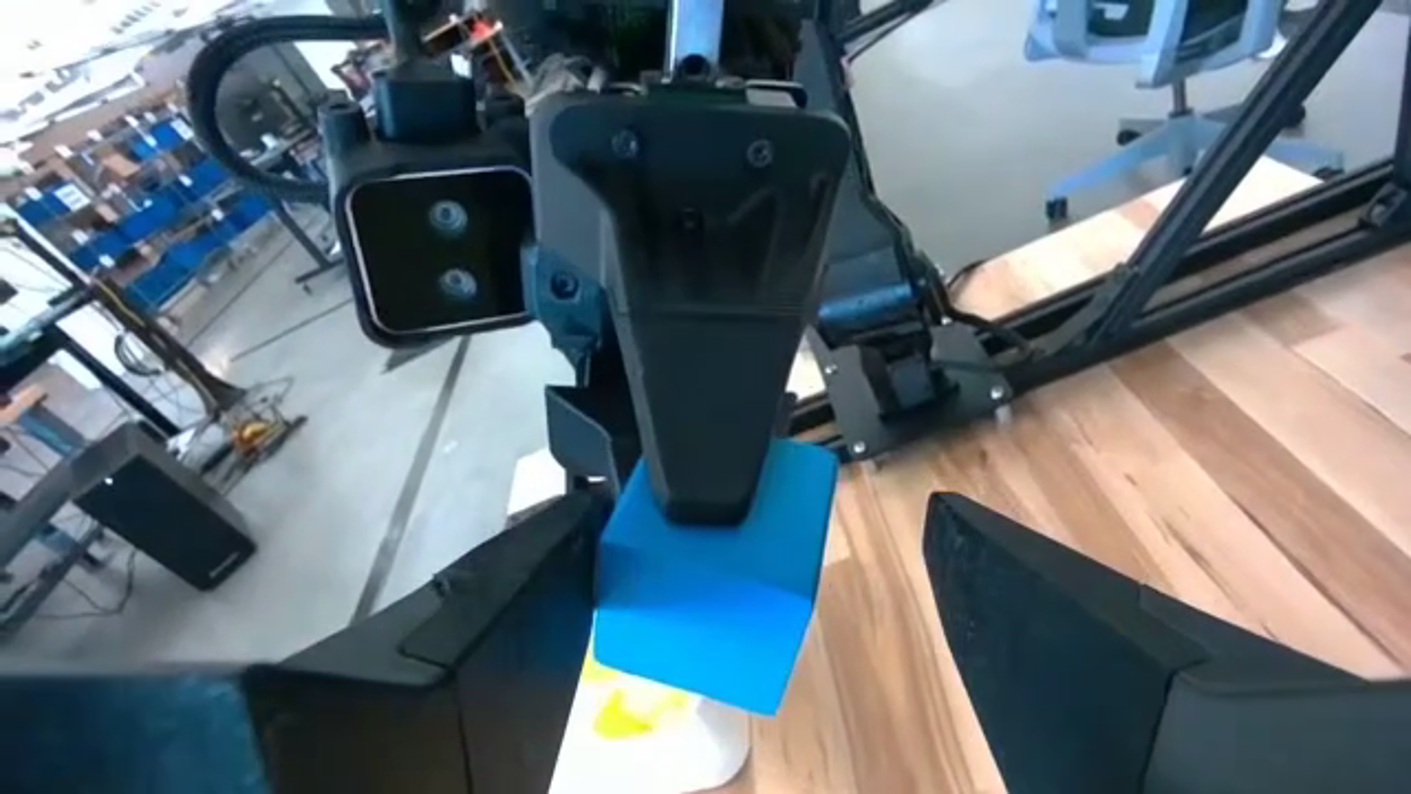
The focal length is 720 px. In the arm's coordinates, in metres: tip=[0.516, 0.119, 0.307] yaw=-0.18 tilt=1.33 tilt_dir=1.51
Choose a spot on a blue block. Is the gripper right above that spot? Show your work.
Blue block: pixel (711, 578)
Spot straight below the gripper: (778, 531)
Offset right in the picture: about -0.011 m
Offset up in the picture: about -0.007 m
Picture right, in the arm's axes = (cos(yaw), sin(yaw)) = (cos(-0.18), sin(-0.18)) = (0.984, -0.179)
Picture up, in the arm's axes = (-sin(yaw), cos(yaw)) = (0.179, 0.984)
Move = offset right * picture right + offset up * picture up = -0.011 * (0.984, -0.179) + (-0.007) * (0.179, 0.984) = (-0.012, -0.005) m
Goal = tip + move = (0.516, 0.119) + (-0.012, -0.005) = (0.504, 0.114) m
Length of the move = sqrt((-0.012)^2 + (-0.005)^2) = 0.013 m
Lined up (within 0.02 m)? 0.013 < 0.02, so yes
